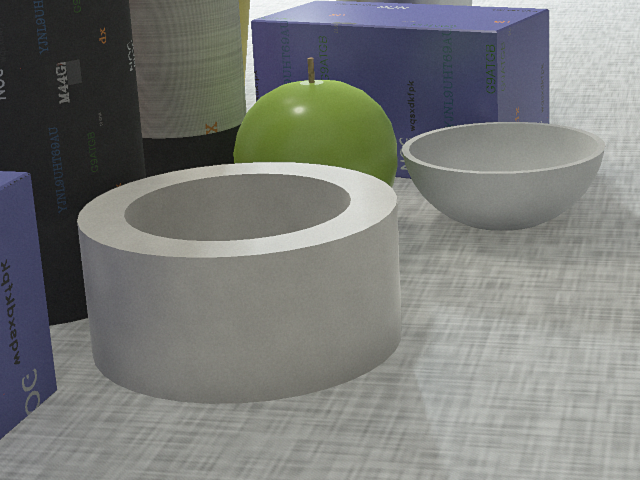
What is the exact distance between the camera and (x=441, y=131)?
60.8 centimetres

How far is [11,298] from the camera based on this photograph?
0.409 meters

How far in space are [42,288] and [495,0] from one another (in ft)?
2.588

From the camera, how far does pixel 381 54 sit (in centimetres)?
63.8

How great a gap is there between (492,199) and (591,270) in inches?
2.01

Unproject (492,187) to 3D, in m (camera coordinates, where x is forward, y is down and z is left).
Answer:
(0.542, -0.021, -0.068)

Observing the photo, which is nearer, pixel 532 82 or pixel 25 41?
pixel 25 41

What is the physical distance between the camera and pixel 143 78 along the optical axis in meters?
0.580

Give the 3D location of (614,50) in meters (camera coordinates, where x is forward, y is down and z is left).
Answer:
(0.920, -0.127, -0.197)

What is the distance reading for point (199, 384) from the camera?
42.4 centimetres

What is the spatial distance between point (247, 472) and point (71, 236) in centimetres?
14.2

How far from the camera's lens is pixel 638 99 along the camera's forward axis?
2.564 feet

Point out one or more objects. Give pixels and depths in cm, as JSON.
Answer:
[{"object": "bowl", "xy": [504, 190], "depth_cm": 54.2}]

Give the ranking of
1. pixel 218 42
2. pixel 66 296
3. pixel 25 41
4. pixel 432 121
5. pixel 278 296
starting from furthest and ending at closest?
pixel 432 121 → pixel 218 42 → pixel 66 296 → pixel 25 41 → pixel 278 296

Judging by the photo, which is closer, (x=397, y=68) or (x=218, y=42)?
(x=218, y=42)

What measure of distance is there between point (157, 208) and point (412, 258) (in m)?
0.113

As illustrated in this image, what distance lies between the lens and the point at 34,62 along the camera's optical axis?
46.4 cm

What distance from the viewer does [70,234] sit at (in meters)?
0.486
